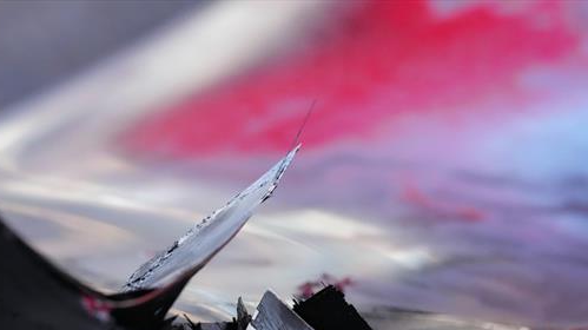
**How far away does the broken carbon fiber shard at [191, 253] sit from the point where this was shot? In cm, please. A rough figure will do.**
35

**What is the longest measurement of the broken carbon fiber shard at [191, 253]? In cm, please. A rough figure will do.**
5

